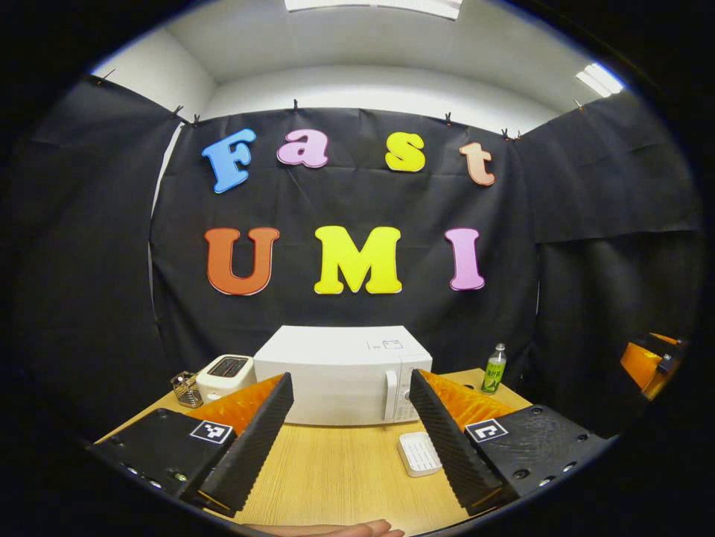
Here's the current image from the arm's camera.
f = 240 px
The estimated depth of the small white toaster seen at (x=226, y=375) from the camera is 46.6 cm.
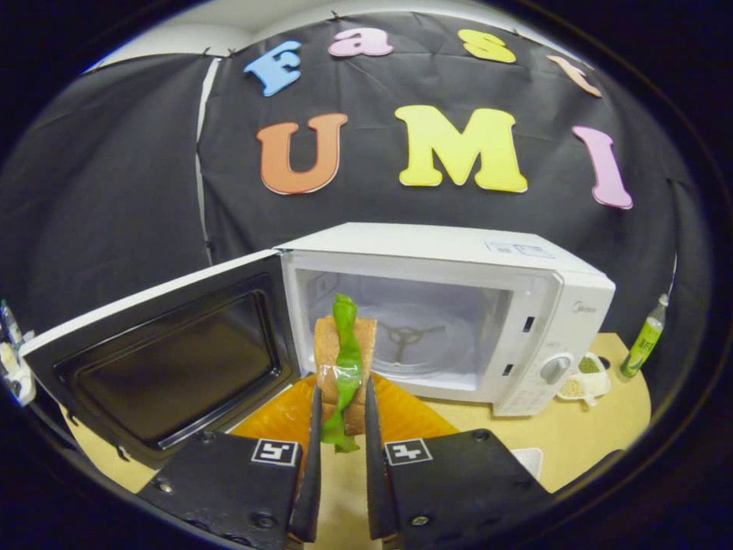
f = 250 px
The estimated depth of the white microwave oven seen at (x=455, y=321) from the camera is 47.9 cm.
